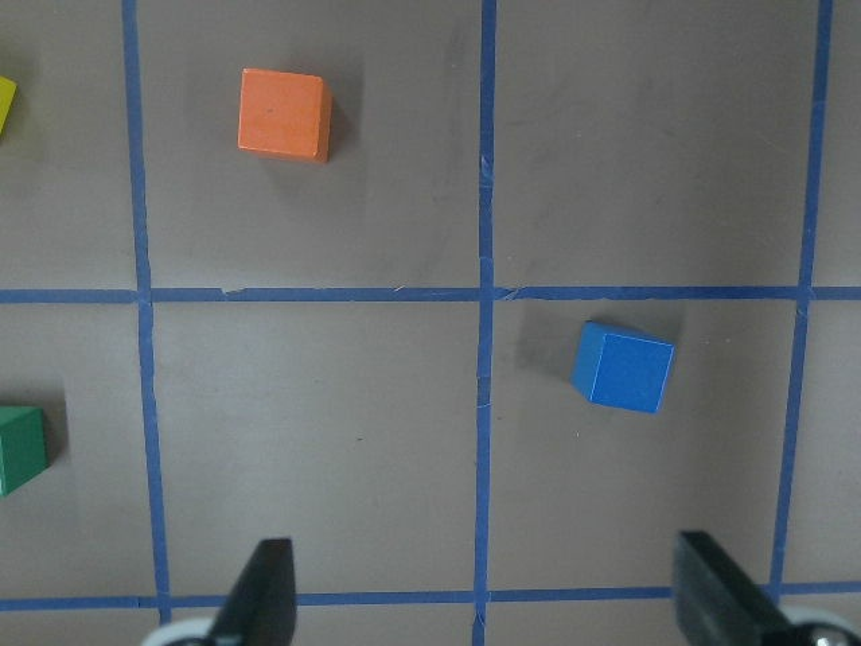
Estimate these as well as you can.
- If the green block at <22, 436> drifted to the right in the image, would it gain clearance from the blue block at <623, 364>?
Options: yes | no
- no
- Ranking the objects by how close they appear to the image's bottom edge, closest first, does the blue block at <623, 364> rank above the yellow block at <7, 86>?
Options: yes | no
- yes
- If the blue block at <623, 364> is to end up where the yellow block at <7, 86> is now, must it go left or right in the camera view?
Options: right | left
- left
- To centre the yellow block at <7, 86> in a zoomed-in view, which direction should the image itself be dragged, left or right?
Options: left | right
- right
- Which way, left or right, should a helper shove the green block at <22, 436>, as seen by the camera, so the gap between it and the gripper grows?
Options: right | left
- left
